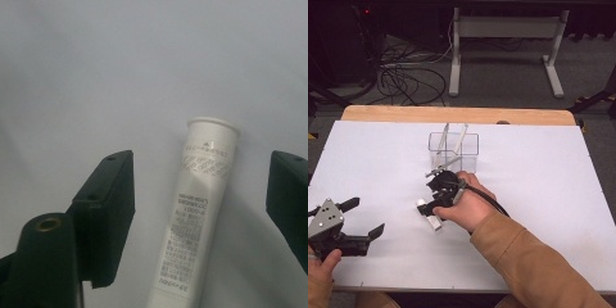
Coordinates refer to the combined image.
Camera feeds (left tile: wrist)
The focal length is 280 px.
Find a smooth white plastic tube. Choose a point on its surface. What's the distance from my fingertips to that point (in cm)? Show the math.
Where the fingertips would meet: at (193, 170), depth: about 11.2 cm
Smooth white plastic tube: at (196, 217), depth: about 11.9 cm
Ahead = object depth - fingertip depth = 11.9 - 11.2 = 0.7 cm
Right of the fingertips: about 0.2 cm
Down from the fingertips: about 2.1 cm
Straight-line distance = sqrt(ahead^2 + right^2 + down^2) = sqrt(0.7^2 + 0.2^2 + 2.1^2) = 2.2 cm
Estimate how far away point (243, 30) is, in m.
0.170
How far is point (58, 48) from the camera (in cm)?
20.2
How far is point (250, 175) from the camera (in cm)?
14.1
